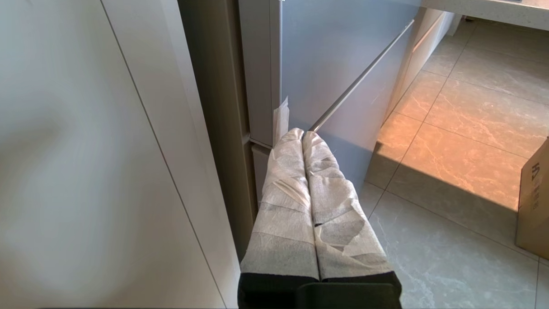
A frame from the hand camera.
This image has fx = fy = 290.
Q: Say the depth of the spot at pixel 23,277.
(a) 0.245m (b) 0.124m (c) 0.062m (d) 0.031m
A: (a)
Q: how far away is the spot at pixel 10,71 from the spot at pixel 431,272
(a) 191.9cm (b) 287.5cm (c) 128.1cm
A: (c)
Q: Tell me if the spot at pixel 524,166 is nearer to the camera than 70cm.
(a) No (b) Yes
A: (a)
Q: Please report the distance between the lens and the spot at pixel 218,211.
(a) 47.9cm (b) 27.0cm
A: (a)
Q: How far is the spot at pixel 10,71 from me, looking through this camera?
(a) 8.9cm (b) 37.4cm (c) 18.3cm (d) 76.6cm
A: (c)
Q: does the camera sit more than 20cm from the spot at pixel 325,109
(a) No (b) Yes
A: (b)
